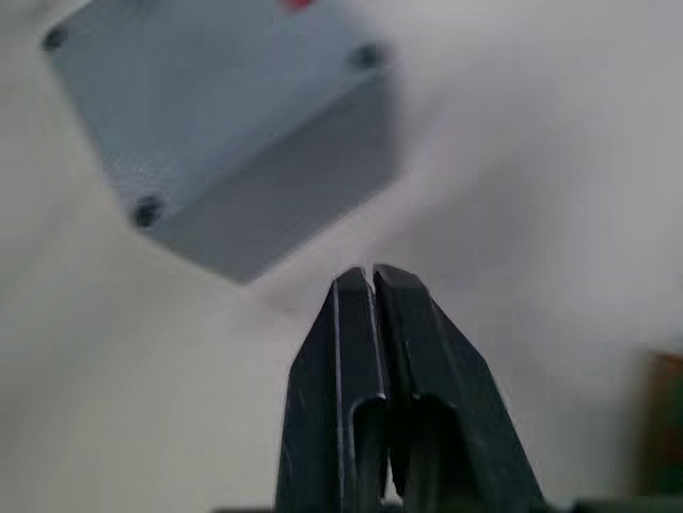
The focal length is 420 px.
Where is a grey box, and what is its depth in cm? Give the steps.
Location: (236, 117)
Edges: (107, 174), (370, 37)
Apparent size = √((370 - 107)² + (174 - 37)²) = 297 px
Physical size ≈ 7.2 cm
Depth = focal length · physical size / apparent size = 420 · 7.2 / 297 = 10.2 cm
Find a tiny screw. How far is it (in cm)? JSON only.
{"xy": [147, 211], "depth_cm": 9.6}
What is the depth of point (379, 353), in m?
0.065
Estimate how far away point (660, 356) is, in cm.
12.2
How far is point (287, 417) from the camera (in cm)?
6.2
